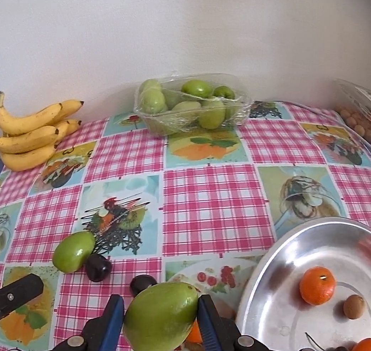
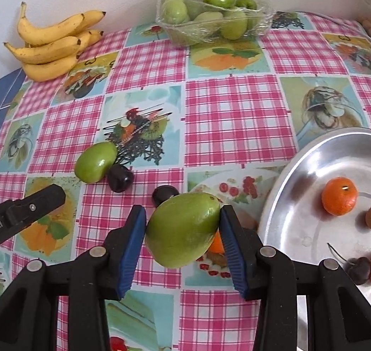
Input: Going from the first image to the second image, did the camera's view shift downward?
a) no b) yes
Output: b
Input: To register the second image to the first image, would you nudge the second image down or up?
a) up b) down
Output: b
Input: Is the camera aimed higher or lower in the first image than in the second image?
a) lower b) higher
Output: b
